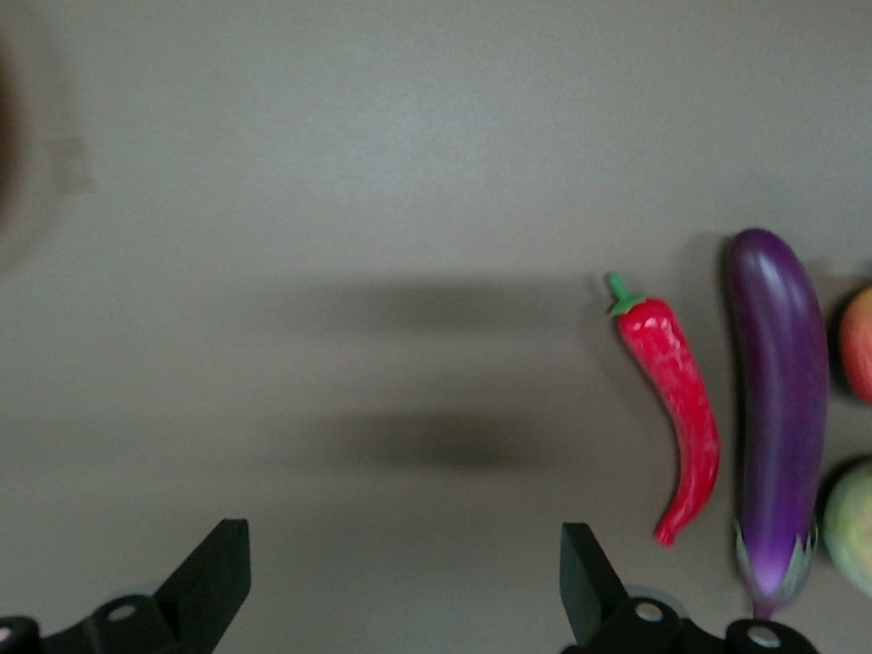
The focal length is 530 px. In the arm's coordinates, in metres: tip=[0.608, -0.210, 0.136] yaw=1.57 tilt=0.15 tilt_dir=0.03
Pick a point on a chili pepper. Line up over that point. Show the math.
Chili pepper: at (649, 327)
Spot straight below the gripper: (421, 378)
Error right in the image ≈ 0.125 m
Error up in the image ≈ 0.032 m
Image right, in the arm's axes = (cos(yaw), sin(yaw)) = (cos(1.57), sin(1.57)) = (0.001, 1.000)
Image up, in the arm's axes = (-sin(yaw), cos(yaw)) = (-1.000, 0.001)
Move = error right × image right + error up × image up = 0.125 × (0.001, 1.000) + 0.032 × (-1.000, 0.001) = (-0.032, 0.125) m
Target = tip + move = (0.608, -0.210) + (-0.032, 0.125) = (0.576, -0.085) m
Length of the move = √((-0.032)² + 0.125²) = 0.129 m
Lined up before moving (within 0.02 m)? 0.129 ≥ 0.02, so no
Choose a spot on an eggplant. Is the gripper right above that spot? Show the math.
Eggplant: at (777, 309)
Spot straight below the gripper: (421, 378)
Error right in the image ≈ 0.184 m
Error up in the image ≈ 0.044 m
Image right, in the arm's axes = (cos(yaw), sin(yaw)) = (cos(1.57), sin(1.57)) = (0.001, 1.000)
Image up, in the arm's axes = (-sin(yaw), cos(yaw)) = (-1.000, 0.001)
Move = error right × image right + error up × image up = 0.184 × (0.001, 1.000) + 0.044 × (-1.000, 0.001) = (-0.044, 0.184) m
Target = tip + move = (0.608, -0.210) + (-0.044, 0.184) = (0.564, -0.026) m
Length of the move = √((-0.044)² + 0.184²) = 0.189 m
Lined up (within 0.02 m)? 0.189 ≥ 0.02, so no
